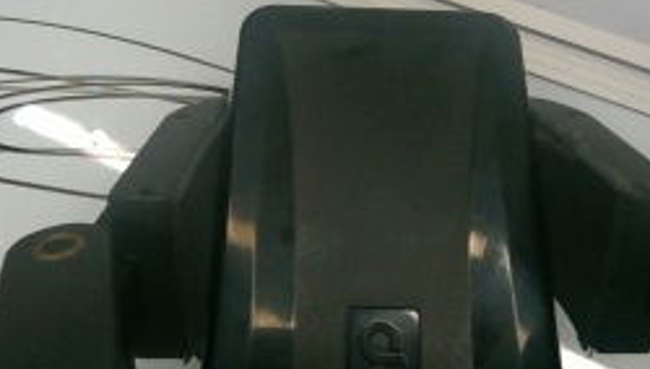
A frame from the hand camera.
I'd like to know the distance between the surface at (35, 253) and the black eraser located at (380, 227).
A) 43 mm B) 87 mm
A
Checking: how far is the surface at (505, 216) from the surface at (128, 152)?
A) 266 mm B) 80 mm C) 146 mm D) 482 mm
B
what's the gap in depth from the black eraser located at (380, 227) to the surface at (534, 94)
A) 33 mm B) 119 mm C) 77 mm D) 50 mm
D
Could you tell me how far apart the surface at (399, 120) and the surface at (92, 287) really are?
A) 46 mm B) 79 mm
A
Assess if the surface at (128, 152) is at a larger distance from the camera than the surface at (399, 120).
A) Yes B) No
A
